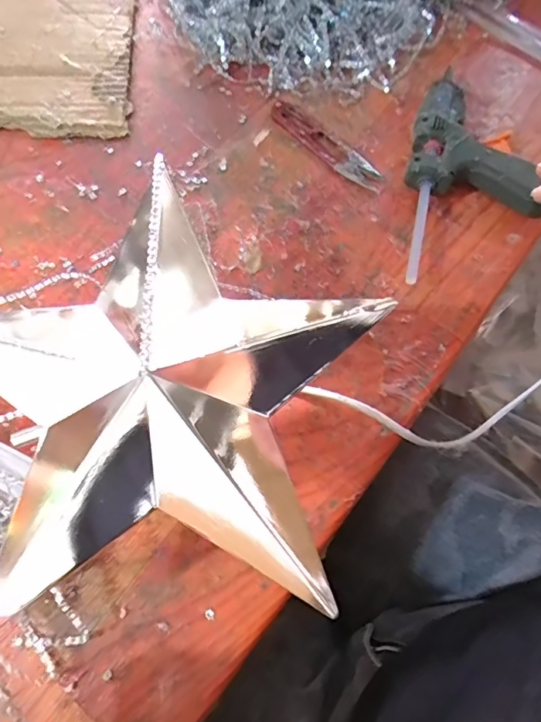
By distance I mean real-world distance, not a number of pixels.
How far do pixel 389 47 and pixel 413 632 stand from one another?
1.581 feet

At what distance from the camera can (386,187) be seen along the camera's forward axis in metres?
0.380

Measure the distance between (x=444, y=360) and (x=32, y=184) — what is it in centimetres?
34.8

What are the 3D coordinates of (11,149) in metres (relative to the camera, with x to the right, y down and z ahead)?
(-0.215, -0.175, 0.394)

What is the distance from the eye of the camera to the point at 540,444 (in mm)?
565

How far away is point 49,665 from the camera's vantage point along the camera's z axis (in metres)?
0.264

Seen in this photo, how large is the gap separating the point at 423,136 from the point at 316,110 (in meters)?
0.094

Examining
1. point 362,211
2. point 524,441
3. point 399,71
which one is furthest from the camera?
point 524,441

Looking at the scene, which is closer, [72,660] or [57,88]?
[72,660]

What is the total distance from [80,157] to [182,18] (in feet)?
0.537

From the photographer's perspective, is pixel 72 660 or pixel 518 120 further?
pixel 518 120

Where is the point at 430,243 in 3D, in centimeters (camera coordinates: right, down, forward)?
(12.2, -9.0, 36.3)

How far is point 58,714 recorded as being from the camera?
0.257 meters

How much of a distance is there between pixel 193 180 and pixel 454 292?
223mm

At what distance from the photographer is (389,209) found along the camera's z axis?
0.374 metres

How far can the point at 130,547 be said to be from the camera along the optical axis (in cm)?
28.8

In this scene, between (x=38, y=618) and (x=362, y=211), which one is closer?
(x=38, y=618)

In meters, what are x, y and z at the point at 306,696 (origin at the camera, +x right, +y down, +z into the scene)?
(0.026, 0.243, 0.345)

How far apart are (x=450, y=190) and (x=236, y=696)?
41.2 cm

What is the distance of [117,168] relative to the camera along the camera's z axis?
38.9cm

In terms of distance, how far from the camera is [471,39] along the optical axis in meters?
0.441

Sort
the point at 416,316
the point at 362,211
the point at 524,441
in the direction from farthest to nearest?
the point at 524,441 > the point at 362,211 > the point at 416,316

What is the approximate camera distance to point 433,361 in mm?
330
